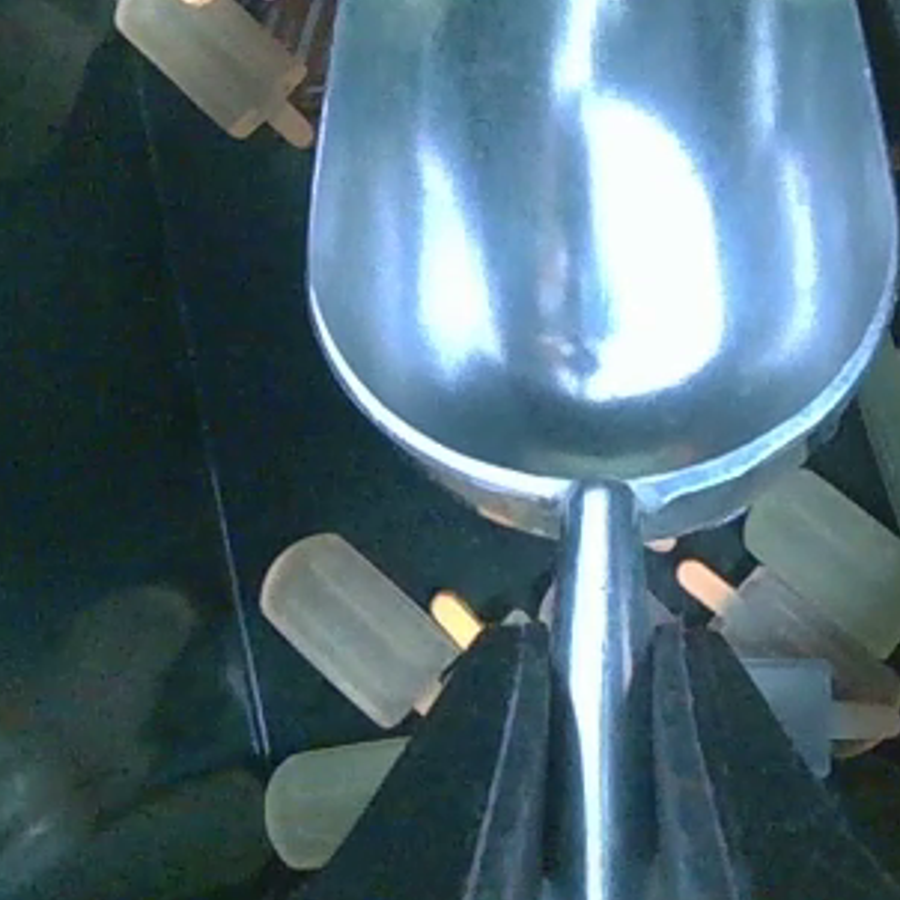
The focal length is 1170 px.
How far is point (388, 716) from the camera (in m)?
0.161
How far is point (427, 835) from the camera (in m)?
0.062
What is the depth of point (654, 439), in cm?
10.4
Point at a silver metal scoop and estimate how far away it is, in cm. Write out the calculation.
Pixel: (603, 230)
Opposite edges: (360, 405), (849, 396)
Size in pixels = √((849 − 360)² + (405 − 396)²) = 489 px
Actual size ≈ 4.4 cm
Depth = focal length × actual size / size in pixels = 1170 × 4.4 / 489 = 10.5 cm
